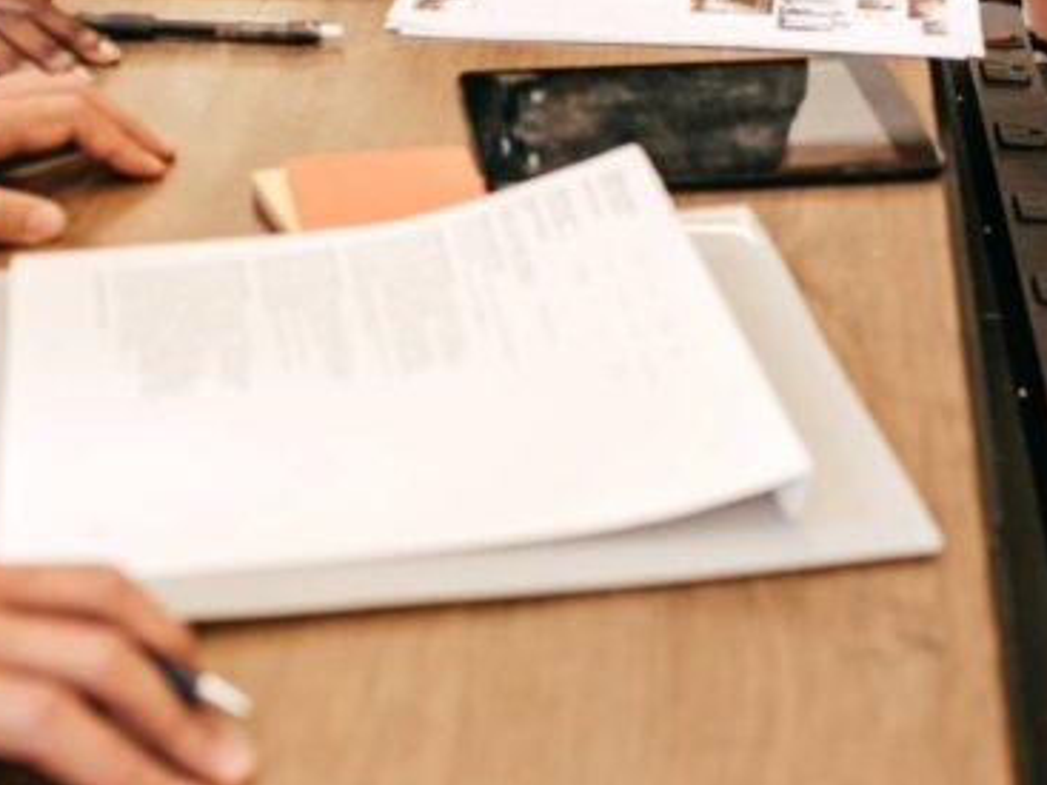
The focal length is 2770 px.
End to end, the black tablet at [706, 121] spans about 18.2 cm.
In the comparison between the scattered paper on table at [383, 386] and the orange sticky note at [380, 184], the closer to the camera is the scattered paper on table.
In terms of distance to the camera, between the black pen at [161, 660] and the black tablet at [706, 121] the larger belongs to the black tablet.
